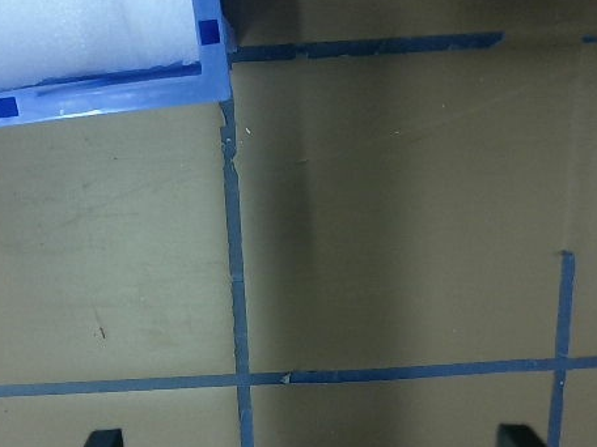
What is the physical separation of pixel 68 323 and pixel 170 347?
0.077m

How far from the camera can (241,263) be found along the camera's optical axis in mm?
435

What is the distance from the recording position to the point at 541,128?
424 millimetres

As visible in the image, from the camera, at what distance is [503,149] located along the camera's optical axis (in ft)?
1.399

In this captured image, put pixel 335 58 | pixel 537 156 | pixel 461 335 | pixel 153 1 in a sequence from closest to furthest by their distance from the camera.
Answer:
pixel 153 1, pixel 335 58, pixel 537 156, pixel 461 335

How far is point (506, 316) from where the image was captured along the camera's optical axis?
0.459 meters

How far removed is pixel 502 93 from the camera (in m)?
0.416

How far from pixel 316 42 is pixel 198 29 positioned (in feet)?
0.498

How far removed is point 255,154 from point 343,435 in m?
0.231

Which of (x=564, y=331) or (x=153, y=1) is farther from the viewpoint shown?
(x=564, y=331)

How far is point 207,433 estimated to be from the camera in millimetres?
469

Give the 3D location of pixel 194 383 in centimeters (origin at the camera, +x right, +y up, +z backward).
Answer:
(-7.9, -12.2, -45.7)

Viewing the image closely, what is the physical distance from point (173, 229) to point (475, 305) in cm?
22.7

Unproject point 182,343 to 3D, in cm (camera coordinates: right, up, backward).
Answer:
(-8.6, -8.9, -44.8)

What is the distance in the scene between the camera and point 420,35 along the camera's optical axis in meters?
0.403

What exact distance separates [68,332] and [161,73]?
209mm

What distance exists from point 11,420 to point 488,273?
378 mm

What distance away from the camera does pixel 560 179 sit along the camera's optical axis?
43.5cm

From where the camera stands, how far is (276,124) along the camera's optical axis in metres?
0.411

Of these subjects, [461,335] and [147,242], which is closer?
[147,242]

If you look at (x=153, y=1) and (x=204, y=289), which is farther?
(x=204, y=289)

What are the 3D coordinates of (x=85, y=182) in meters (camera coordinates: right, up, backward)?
(-0.147, 0.029, -0.413)

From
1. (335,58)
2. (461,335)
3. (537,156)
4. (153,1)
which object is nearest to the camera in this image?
(153,1)
